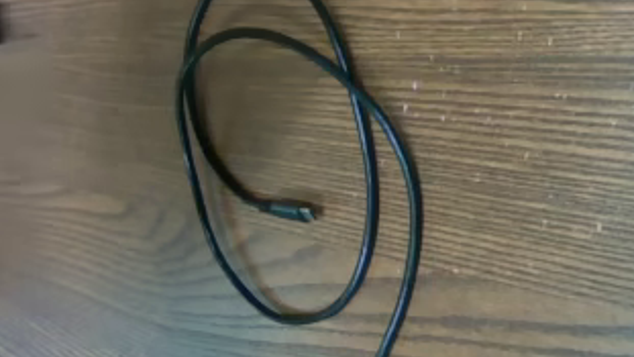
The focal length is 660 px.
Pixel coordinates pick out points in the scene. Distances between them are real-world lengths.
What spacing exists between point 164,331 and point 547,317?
289 mm

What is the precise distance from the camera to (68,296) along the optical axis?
559 mm

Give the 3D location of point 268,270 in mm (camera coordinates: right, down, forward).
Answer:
(-25, 50, 370)

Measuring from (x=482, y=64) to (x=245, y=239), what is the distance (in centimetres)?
18.1

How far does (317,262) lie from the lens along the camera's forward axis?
1.116 feet

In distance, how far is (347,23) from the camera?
1.001 ft

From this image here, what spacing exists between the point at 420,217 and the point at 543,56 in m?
0.088

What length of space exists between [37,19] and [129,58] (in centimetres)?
12.4

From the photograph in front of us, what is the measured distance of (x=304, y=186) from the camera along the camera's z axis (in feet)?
1.115

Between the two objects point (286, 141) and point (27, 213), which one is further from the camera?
point (27, 213)

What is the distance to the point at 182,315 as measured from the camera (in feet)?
1.442

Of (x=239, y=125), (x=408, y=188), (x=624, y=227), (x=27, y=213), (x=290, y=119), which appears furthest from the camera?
(x=27, y=213)

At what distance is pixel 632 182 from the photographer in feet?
0.707

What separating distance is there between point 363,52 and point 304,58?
0.128ft

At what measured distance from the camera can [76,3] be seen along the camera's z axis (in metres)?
0.483

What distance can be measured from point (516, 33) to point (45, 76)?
0.394 metres

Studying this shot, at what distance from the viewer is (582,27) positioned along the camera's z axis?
224 millimetres

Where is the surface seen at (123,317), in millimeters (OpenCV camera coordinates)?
(-134, 100, 497)

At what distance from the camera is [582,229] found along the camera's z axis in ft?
0.758

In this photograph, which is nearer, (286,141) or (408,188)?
(408,188)

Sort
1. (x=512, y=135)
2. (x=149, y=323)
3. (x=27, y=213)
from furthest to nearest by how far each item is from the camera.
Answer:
(x=27, y=213) > (x=149, y=323) > (x=512, y=135)

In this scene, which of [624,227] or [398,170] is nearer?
[624,227]

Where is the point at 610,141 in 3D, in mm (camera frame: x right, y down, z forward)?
(103, -13, 220)
